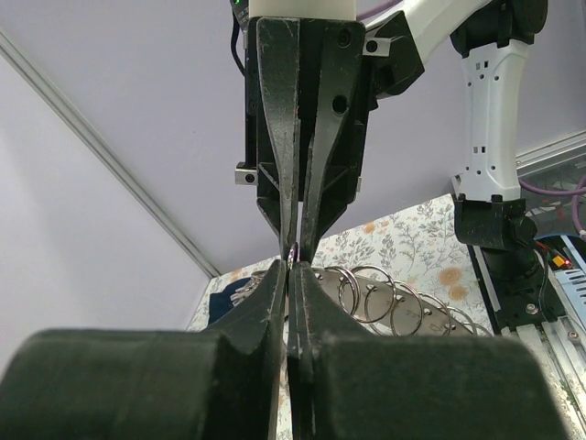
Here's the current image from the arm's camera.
The spot at [514, 138] has a depth from the camera of 44.5 cm.
By my estimate, the spot at [472, 133] is 46.0 cm from the camera.
The camera sees the spot at [499, 102] at a depth of 43.0 cm.
From the viewpoint, the spot at [250, 241] is farther than the spot at [273, 76] by approximately 85.2 cm.
